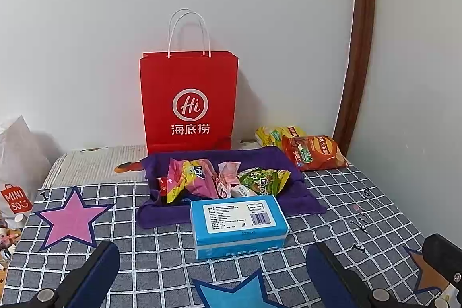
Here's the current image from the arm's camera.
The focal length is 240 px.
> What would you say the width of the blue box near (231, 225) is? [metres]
0.098
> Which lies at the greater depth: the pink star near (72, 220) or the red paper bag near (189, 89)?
red paper bag
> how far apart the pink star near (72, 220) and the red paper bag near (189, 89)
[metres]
0.384
